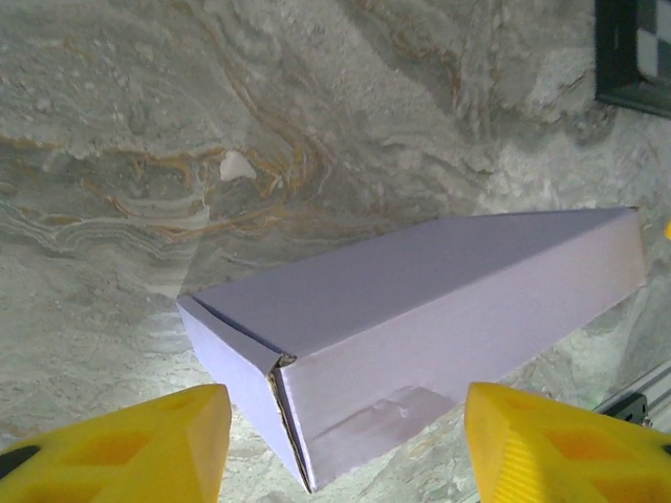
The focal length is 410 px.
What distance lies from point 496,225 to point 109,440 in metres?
0.221

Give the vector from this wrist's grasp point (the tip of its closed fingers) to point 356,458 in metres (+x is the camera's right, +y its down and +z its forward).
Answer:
(0.003, 0.025, 0.026)

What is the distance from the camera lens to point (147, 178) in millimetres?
220

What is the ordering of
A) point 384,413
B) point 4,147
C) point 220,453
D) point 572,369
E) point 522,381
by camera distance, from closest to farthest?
1. point 220,453
2. point 384,413
3. point 4,147
4. point 522,381
5. point 572,369

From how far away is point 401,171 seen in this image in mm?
307

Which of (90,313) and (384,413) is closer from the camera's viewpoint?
(384,413)

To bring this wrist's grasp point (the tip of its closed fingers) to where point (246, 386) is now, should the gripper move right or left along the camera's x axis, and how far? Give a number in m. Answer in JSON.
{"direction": "left", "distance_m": 0.031}

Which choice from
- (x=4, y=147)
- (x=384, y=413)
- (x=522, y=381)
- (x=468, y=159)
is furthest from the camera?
(x=522, y=381)

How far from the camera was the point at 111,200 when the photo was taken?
21.1 cm

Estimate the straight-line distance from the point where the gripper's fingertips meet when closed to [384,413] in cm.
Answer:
3.5

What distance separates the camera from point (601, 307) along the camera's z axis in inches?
7.28

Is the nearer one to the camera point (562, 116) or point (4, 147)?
point (4, 147)

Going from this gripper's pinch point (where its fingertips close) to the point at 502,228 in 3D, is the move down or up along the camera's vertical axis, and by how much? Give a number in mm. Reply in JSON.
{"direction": "up", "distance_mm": 48}

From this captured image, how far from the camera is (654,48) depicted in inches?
16.41

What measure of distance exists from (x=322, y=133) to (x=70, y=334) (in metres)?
0.185

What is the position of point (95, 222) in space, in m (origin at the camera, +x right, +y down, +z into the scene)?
(-0.125, -0.015, 0.208)

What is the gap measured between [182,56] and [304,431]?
211 millimetres

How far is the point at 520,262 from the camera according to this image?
0.156 metres

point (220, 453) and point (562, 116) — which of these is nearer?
point (220, 453)

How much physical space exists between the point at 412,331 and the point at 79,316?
172 mm

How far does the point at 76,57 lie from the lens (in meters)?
0.202

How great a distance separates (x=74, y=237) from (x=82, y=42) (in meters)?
0.098

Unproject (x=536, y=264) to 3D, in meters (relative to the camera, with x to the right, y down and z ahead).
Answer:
(0.076, 0.005, 0.160)

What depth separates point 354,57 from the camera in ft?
0.932

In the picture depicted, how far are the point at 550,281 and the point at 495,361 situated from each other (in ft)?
0.142

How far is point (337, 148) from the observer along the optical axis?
0.914ft

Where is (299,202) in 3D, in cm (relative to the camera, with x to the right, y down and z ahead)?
(-2.7, -3.2, 26.5)
